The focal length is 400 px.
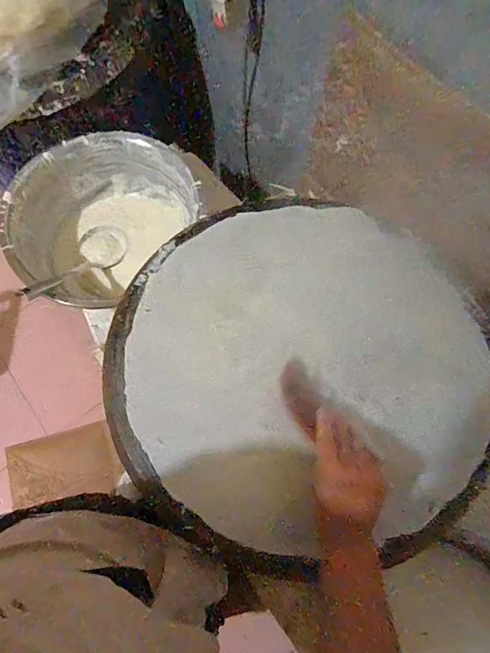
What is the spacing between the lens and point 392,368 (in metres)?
0.561

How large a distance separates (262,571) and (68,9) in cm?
108.8

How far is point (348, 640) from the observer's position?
36.8 centimetres

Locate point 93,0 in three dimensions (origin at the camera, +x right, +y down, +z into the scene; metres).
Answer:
(-0.311, -0.657, 0.870)

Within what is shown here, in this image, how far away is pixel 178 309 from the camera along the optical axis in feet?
1.905

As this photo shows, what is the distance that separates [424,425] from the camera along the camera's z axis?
527 millimetres

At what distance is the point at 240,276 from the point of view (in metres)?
0.596

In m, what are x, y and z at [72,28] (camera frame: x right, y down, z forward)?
(-0.358, -0.607, 0.869)

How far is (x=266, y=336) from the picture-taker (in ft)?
1.837

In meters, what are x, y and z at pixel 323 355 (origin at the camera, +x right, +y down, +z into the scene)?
(0.105, 0.042, 0.542)

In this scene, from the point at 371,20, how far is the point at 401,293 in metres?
0.557

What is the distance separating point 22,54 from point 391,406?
0.966 m

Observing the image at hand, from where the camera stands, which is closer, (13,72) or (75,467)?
(13,72)

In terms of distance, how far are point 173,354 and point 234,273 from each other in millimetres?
149

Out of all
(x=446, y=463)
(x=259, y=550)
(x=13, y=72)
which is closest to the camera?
(x=259, y=550)

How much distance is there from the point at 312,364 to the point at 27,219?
2.399 ft

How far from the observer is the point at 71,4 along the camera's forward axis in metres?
0.864

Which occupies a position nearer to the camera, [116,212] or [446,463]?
[446,463]

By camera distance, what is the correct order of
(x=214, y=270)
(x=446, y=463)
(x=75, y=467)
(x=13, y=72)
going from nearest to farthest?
1. (x=446, y=463)
2. (x=214, y=270)
3. (x=13, y=72)
4. (x=75, y=467)

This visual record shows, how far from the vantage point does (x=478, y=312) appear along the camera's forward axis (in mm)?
612

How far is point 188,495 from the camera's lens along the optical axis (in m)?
0.485

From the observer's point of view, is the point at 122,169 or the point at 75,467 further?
the point at 75,467
